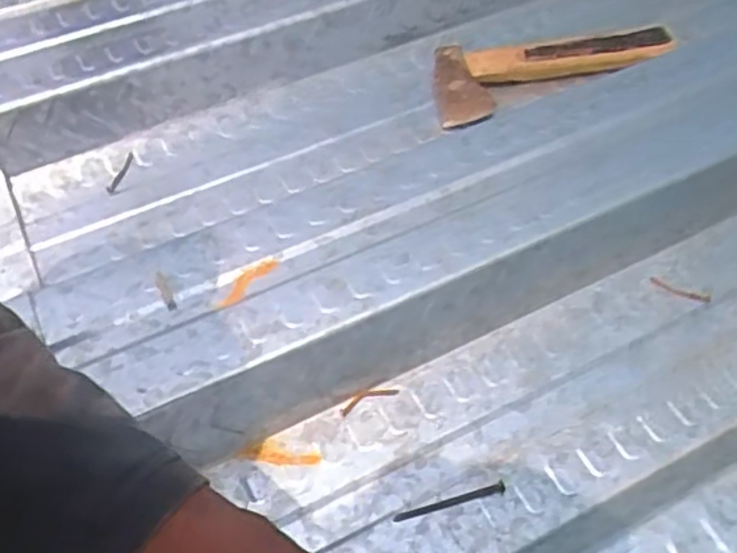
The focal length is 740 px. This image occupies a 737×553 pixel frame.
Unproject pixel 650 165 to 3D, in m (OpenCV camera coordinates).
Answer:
(0.221, -0.087, 0.576)

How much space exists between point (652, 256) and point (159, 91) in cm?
44.6

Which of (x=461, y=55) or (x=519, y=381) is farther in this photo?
(x=461, y=55)

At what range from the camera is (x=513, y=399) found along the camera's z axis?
1.708 ft

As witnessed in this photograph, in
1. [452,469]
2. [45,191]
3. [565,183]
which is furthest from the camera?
[45,191]

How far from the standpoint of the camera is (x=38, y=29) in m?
0.69

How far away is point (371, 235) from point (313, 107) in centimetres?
20.3

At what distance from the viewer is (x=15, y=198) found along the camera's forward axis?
2.067 ft

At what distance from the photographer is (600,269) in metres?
0.57

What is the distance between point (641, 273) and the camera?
0.58 meters

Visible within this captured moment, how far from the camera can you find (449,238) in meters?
0.54

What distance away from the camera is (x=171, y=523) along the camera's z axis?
0.24 m

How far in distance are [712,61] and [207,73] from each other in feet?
1.48

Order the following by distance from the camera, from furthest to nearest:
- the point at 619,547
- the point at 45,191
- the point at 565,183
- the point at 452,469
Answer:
1. the point at 45,191
2. the point at 565,183
3. the point at 452,469
4. the point at 619,547

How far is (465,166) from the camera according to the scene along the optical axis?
580 mm

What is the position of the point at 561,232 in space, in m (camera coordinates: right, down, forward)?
(0.142, -0.033, 0.544)

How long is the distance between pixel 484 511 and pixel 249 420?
0.544 feet

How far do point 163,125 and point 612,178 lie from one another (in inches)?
15.57

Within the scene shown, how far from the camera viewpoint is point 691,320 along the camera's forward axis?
0.56 m

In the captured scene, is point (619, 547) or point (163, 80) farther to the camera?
point (163, 80)

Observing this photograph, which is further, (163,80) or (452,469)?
(163,80)

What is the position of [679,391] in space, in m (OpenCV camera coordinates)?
(0.222, 0.082, 0.525)

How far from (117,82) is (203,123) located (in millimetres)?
81
